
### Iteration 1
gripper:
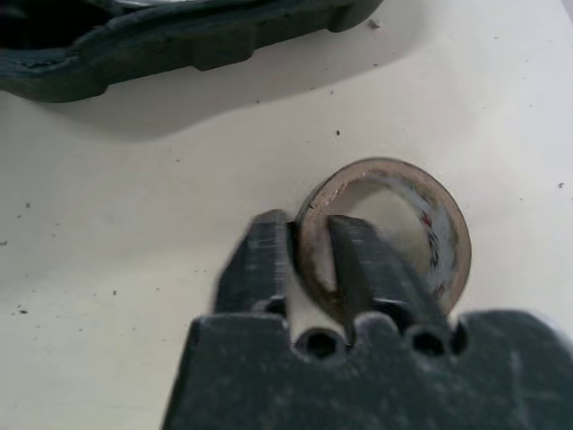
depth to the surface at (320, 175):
11.5cm
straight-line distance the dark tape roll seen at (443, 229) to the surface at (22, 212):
12.9cm
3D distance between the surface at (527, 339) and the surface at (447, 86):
10.0cm

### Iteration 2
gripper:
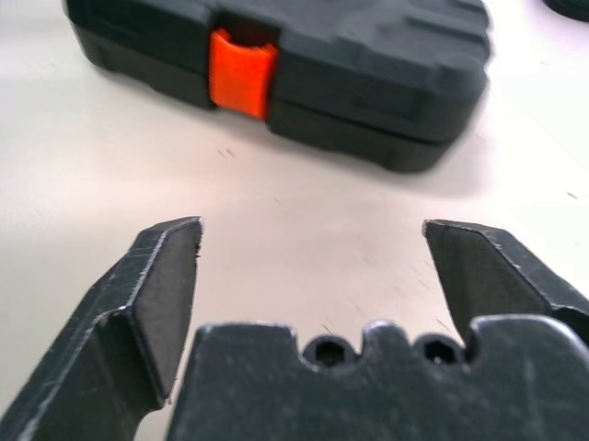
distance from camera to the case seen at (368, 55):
15.8cm
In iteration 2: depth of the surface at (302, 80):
16.8cm
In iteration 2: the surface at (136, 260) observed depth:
7.0cm
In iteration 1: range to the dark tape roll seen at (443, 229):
11.7cm
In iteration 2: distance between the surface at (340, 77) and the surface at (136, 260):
12.8cm
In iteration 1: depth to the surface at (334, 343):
6.2cm
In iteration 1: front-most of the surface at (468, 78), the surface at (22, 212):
The surface at (22, 212)
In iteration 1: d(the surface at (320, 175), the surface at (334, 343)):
6.4cm
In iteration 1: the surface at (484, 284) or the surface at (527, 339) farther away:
The surface at (484, 284)
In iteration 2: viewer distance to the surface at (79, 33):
19.9cm
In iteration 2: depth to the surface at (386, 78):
15.8cm
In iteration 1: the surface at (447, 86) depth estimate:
12.9cm
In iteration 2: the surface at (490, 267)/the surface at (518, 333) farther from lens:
The surface at (490, 267)
